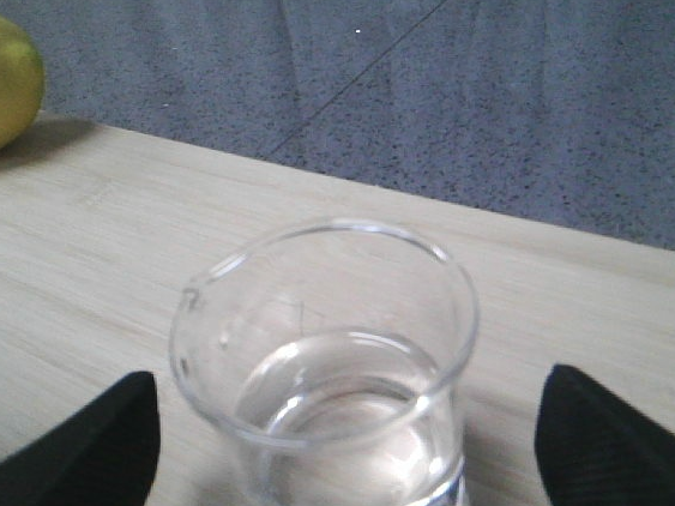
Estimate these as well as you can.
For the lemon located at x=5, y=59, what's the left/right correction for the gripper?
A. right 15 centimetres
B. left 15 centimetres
B
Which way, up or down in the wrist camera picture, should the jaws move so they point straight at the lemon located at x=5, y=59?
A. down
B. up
B
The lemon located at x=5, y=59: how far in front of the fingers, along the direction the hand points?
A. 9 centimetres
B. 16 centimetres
B
